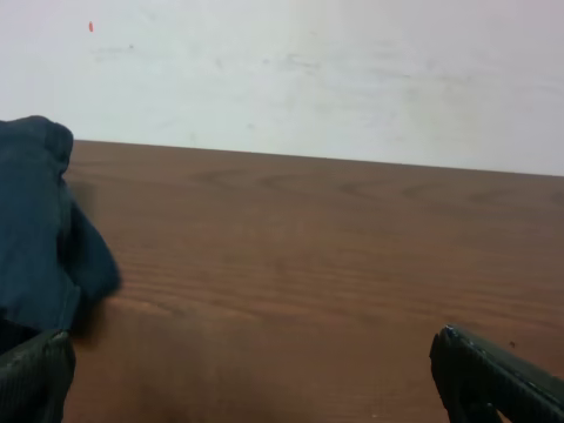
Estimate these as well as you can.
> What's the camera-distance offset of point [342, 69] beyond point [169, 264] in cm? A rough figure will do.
20 cm.
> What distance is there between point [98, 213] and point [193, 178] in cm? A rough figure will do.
14 cm.
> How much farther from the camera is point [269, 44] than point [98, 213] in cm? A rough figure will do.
12 cm.
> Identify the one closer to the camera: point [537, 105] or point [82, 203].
Point [82, 203].
